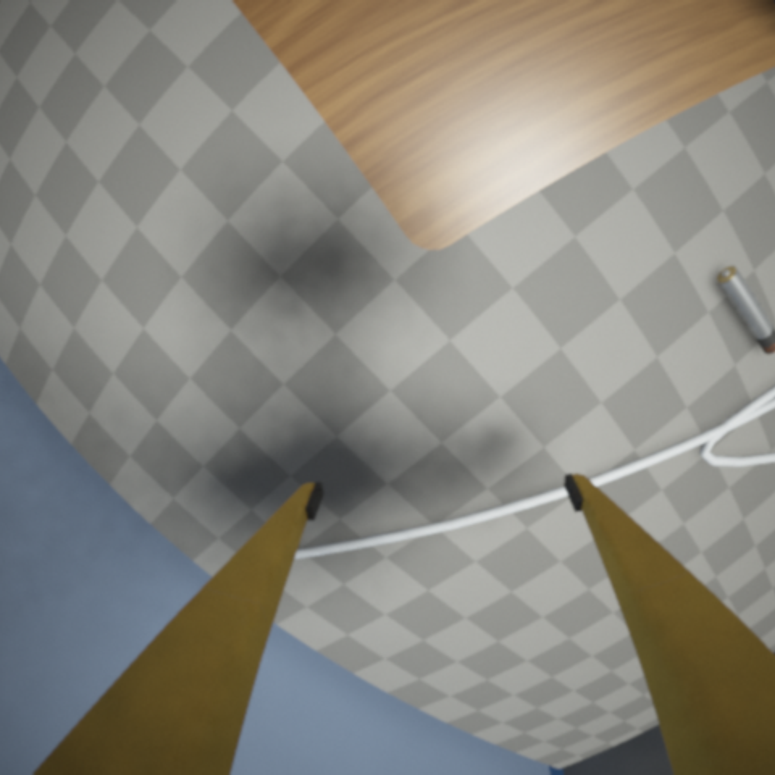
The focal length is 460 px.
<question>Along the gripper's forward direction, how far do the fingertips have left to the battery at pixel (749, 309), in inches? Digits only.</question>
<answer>1.6</answer>
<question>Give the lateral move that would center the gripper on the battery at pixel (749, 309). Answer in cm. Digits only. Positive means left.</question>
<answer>-12.5</answer>
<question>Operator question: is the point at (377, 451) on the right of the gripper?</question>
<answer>no</answer>
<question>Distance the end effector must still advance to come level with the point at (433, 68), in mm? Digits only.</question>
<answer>50</answer>
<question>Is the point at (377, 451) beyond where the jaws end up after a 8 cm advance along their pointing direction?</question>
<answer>no</answer>
